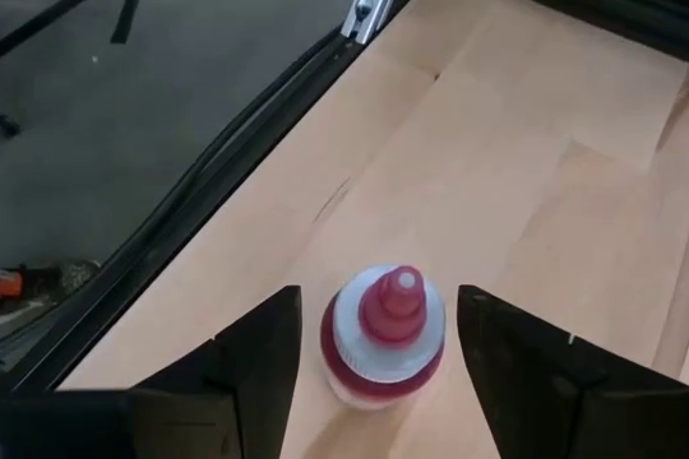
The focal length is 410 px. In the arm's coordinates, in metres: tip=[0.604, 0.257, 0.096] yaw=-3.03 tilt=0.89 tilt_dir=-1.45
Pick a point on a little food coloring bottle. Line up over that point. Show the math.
Little food coloring bottle: pixel (379, 338)
Going straight down, the gripper lands at: (384, 300)
Gap right in the picture ~ -0.003 m
Gap up in the picture ~ -0.014 m
Picture right, in the arm's axes = (cos(yaw), sin(yaw)) = (cos(-3.03), sin(-3.03)) = (-0.994, -0.111)
Picture up, in the arm's axes = (-sin(yaw), cos(yaw)) = (0.111, -0.994)
Move = gap right * picture right + gap up * picture up = -0.003 * (-0.994, -0.111) + (-0.014) * (0.111, -0.994) = (0.001, 0.014) m
Goal = tip + move = (0.604, 0.257) + (0.001, 0.014) = (0.605, 0.271) m
Length of the move = sqrt(0.001**2 + 0.014**2) = 0.014 m
Lined up before the move (within 0.02 m)? 0.014 < 0.02, so yes
